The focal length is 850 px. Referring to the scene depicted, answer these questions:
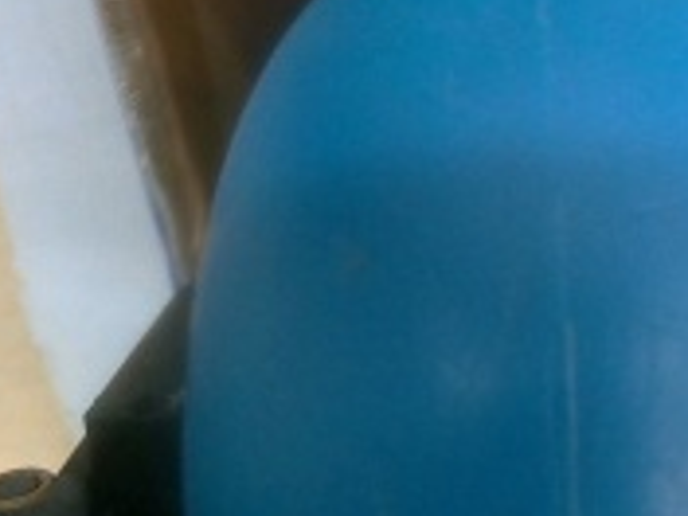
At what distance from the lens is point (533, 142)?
0.066 meters

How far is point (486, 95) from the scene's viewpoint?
6.8cm

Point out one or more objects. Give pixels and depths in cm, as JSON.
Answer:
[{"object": "blue bottle", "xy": [557, 342], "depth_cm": 6.1}]

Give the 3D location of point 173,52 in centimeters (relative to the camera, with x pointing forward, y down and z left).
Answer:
(12.2, -2.8, 2.3)

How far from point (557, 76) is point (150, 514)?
52mm

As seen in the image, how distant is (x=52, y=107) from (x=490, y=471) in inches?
10.69

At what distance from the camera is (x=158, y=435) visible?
7.7 centimetres

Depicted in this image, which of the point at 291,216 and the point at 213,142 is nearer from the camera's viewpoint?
the point at 291,216

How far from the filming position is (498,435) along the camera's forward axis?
0.061 meters

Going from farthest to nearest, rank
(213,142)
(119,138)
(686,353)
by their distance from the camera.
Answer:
(119,138) > (213,142) > (686,353)

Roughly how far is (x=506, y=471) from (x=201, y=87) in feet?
0.288

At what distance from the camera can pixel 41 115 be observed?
0.989 feet

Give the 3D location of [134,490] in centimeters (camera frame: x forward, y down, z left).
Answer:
(7.8, 2.1, 1.9)

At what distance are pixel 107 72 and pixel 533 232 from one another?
0.832 feet

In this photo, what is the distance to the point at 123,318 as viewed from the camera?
321mm

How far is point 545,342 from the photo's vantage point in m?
0.061

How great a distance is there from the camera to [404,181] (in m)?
0.067

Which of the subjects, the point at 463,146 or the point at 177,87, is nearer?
the point at 463,146
